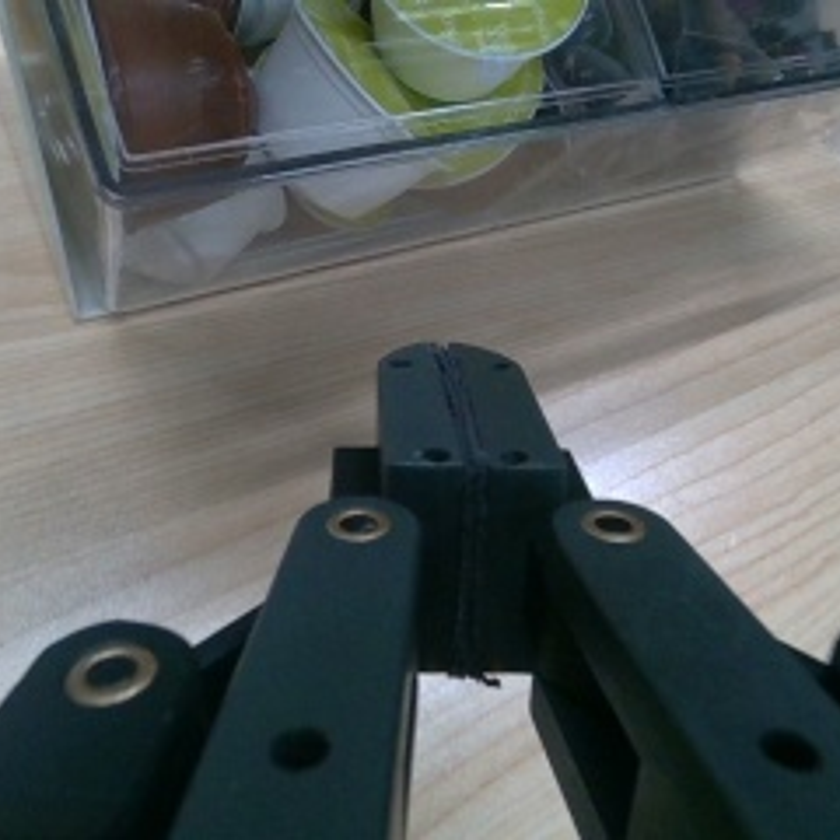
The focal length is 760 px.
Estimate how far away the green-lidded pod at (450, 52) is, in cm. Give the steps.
Real size ≈ 3.7 cm
Edges: (379, 52), (551, 52)
Size in the image = 551 - 379 = 172 px
Distance = focal length * real size / size in the image = 760 * 3.7 / 172 = 16.3 cm
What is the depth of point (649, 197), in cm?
28.6
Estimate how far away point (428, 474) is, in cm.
8.7
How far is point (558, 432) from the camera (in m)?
0.216
